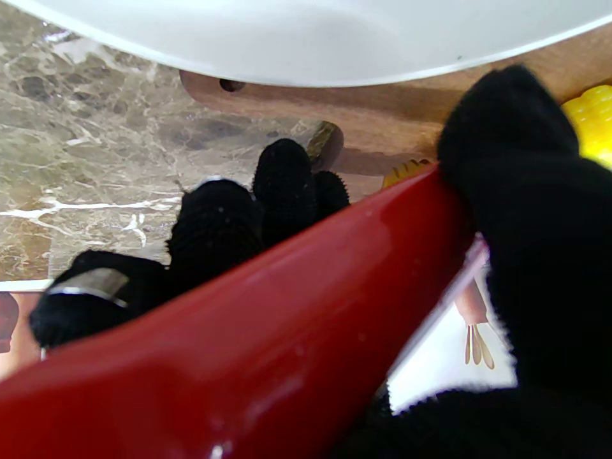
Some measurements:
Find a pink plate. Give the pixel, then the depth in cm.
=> No pink plate in view, so I can't say.
The spot at pixel (104, 124) is how far from the camera? Answer in a sentence.
=> The camera's distance to the spot at pixel (104, 124) comes out to 14.9 centimetres.
distance from camera to the spot at pixel (352, 90)? Answer in a sentence.
=> The distance from the camera to the spot at pixel (352, 90) is 14.5 centimetres.
At which pixel can you see a white plate, and how far away, in cm?
=> (314, 39), 9.9 centimetres
